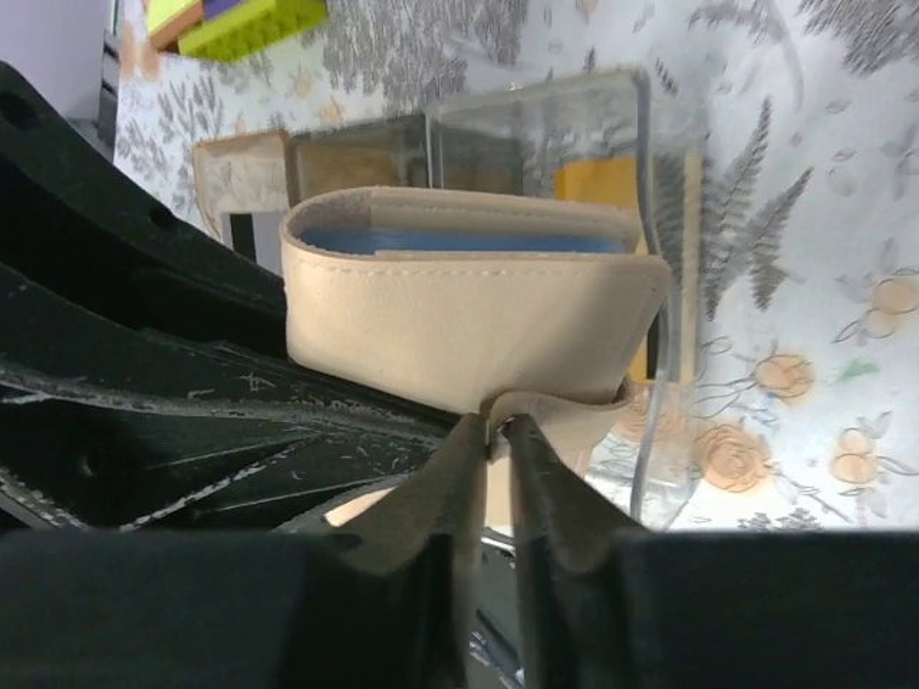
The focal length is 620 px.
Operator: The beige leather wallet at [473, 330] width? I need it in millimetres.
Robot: About 50 mm
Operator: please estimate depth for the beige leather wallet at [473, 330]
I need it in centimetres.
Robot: About 13.0 cm
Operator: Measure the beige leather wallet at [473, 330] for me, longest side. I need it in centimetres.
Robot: About 7.8 cm
